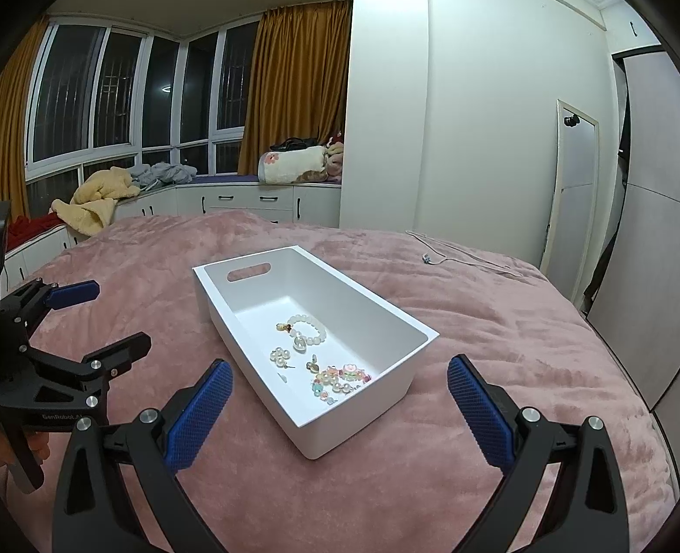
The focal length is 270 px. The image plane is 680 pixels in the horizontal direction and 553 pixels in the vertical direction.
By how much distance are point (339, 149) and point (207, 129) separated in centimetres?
163.5

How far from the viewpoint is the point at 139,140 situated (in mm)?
1749

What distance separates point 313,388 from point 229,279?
0.761ft

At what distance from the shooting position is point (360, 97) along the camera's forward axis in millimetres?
1071

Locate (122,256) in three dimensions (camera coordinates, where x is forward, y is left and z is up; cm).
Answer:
(59.4, 64.7, 6.2)

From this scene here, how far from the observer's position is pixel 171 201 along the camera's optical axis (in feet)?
5.875

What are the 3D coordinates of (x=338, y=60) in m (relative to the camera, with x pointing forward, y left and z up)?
(1.580, 0.017, 1.689)

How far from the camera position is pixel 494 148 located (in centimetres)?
108.7

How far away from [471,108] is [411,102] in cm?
31.4

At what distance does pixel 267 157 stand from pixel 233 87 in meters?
1.277

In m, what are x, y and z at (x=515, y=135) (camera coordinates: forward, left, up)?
(1.031, -0.923, 0.750)

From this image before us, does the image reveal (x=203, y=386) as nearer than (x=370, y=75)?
Yes

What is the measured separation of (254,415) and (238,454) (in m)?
0.054

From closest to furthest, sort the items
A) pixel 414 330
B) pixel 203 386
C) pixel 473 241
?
pixel 203 386, pixel 414 330, pixel 473 241

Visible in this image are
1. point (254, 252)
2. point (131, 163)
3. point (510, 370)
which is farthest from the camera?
point (131, 163)

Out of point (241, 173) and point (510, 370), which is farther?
point (241, 173)

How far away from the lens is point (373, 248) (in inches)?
27.36

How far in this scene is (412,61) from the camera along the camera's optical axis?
36.95 inches

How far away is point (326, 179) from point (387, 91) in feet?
2.356

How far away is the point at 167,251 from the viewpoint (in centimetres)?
51.6

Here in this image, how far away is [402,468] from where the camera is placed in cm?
20.6

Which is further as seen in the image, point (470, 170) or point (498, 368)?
point (470, 170)

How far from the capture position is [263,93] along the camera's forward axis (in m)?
1.773
